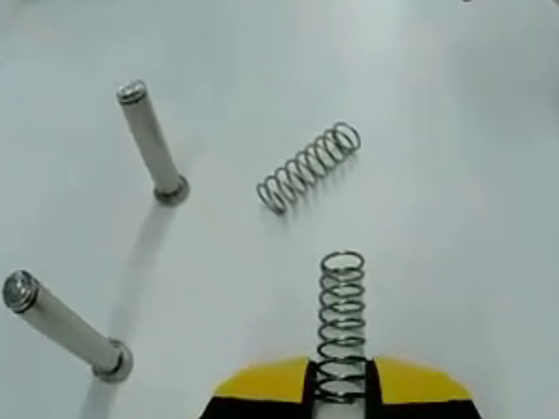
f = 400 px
(1) How far away from the viewer does the surface at (252,95) sit?
Solution: 222 millimetres
(2) Please compare the surface at (372,265) and the surface at (199,161) and say which is nearer to the camera.
Solution: The surface at (372,265)
(3) dist the surface at (252,95) to the surface at (372,265)?
Solution: 125 millimetres
(4) Please determine whether the surface at (169,174) is closer to the camera than the surface at (186,114). True or false?
Solution: True
(5) Where along the depth axis is the surface at (459,208), counting from the camera?
Solution: 157 millimetres
(6) Tell me the distance from the viewpoint to the surface at (299,327).
Solution: 135 millimetres
(7) How far would I have to move to get from the surface at (186,114) to the surface at (299,327) in a straight line?
Solution: 139 millimetres
